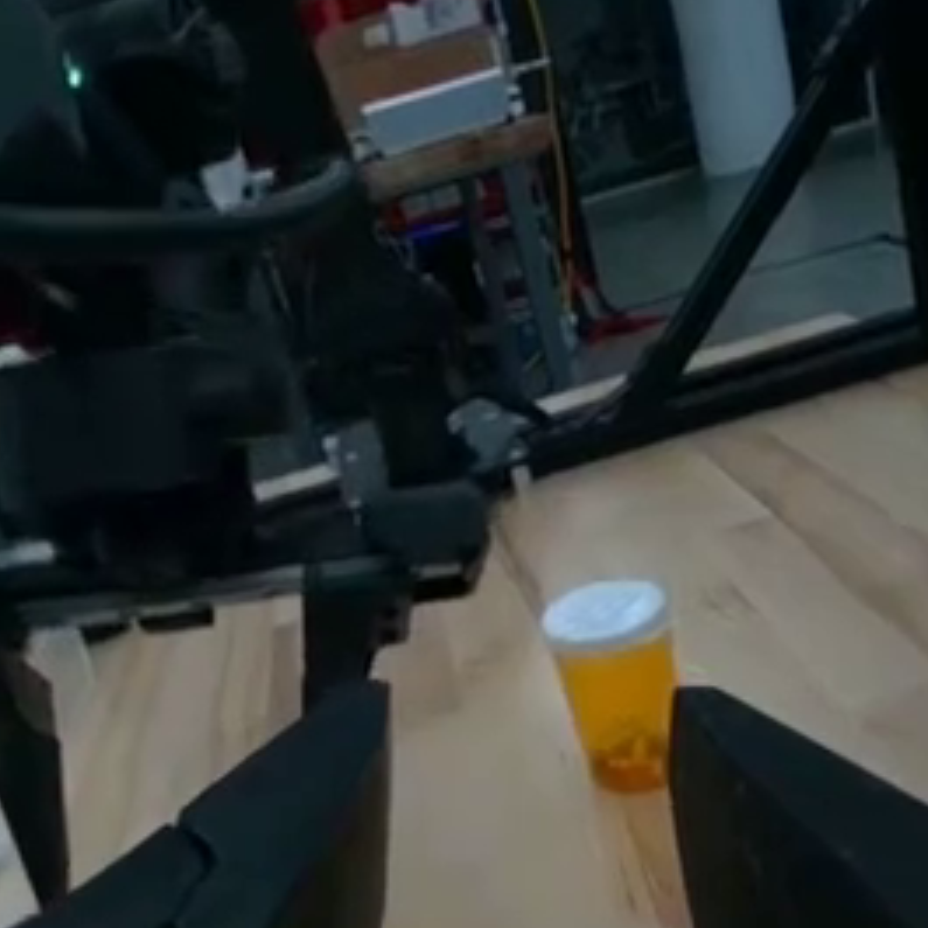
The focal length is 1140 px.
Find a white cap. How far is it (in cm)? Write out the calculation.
Pixel: (607, 614)
Endpoints: (544, 618), (667, 618)
Size in pixels = 667 − 544 = 123 px
Actual size ≈ 4.5 cm
Distance from the camera = focal length × actual size / size in pixels = 1140 × 4.5 / 123 = 41.7 cm
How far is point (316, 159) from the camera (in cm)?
63.7
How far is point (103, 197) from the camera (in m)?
0.273
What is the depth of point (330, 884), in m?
0.076
